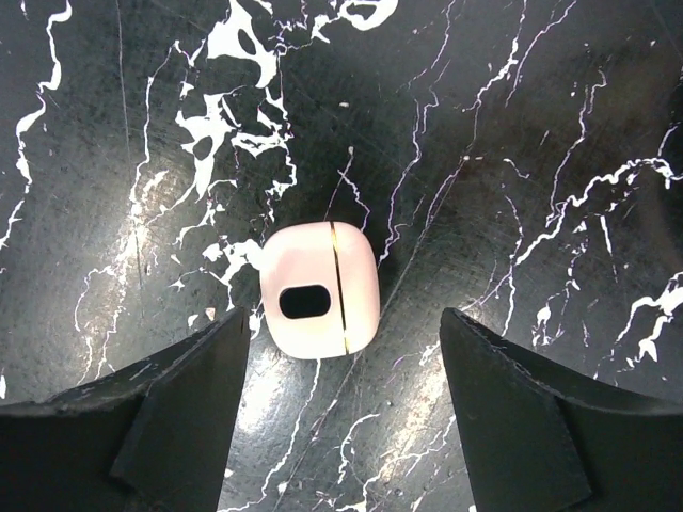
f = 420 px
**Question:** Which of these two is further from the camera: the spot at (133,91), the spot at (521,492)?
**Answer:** the spot at (133,91)

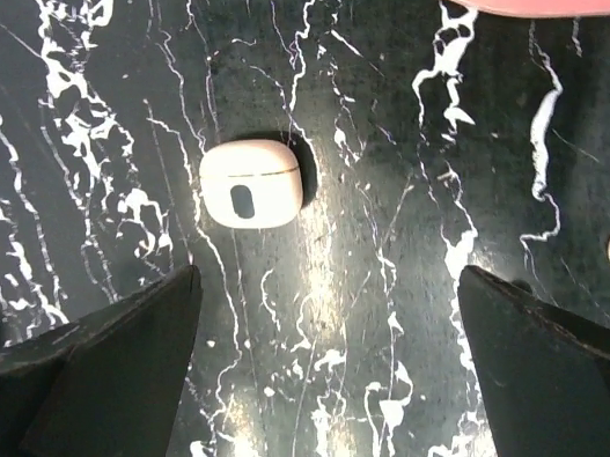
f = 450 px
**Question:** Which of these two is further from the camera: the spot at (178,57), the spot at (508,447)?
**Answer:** the spot at (178,57)

